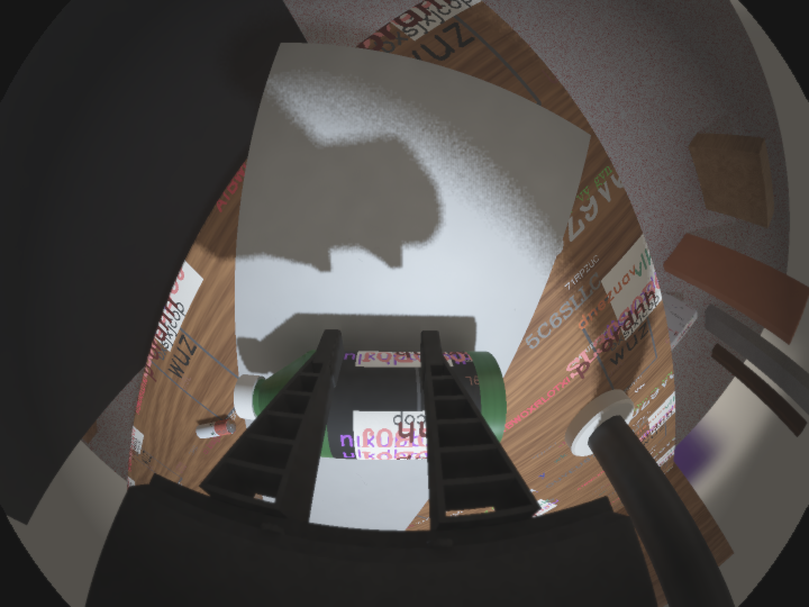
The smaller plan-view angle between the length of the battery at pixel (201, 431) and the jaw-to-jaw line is 21°.
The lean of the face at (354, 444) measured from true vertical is 86°.
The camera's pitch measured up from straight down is 24°.
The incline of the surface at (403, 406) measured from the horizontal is 44°.
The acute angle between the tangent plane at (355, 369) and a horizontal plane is 80°.
